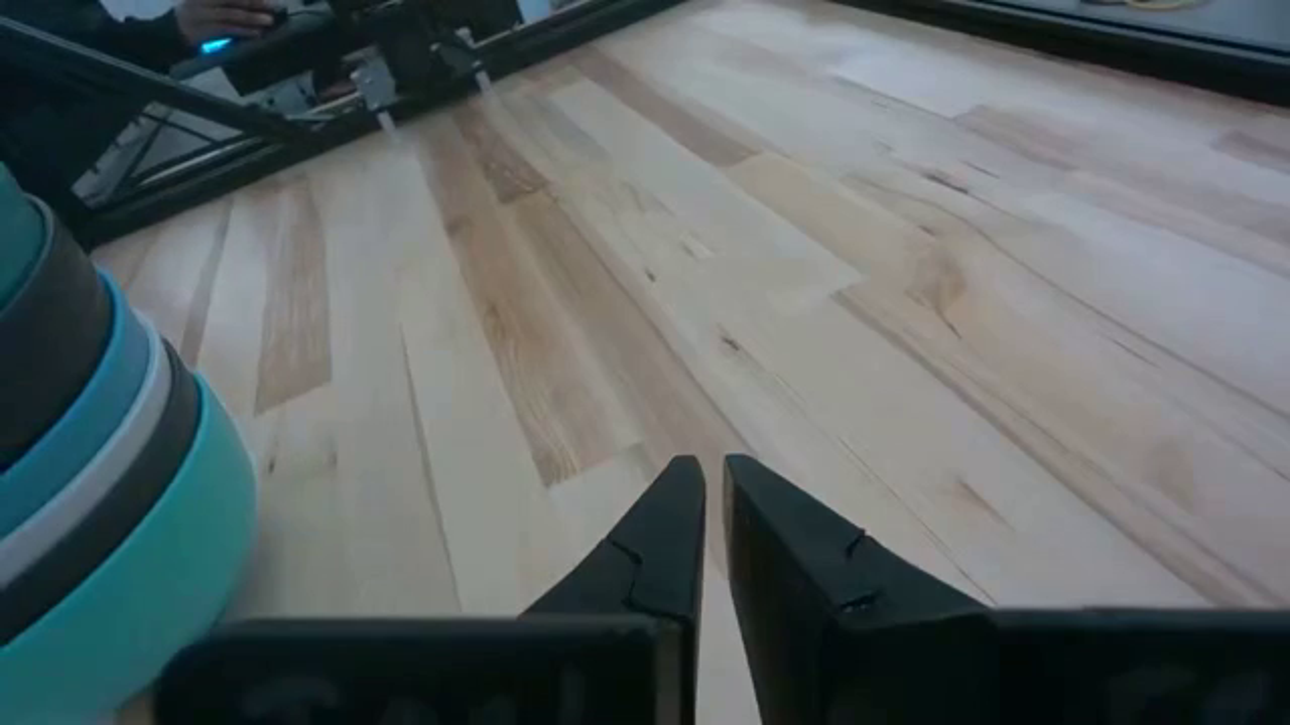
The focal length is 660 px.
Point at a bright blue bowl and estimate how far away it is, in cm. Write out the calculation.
Pixel: (69, 444)
Endpoints: (23, 523), (131, 311)
Size in the image = √((131 − 23)² + (523 − 311)²) = 238 px
Physical size ≈ 7.1 cm
Depth = focal length × physical size / size in the image = 660 × 7.1 / 238 = 19.7 cm
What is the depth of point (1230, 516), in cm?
19.3
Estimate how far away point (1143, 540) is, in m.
0.194
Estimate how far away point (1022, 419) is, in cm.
23.5
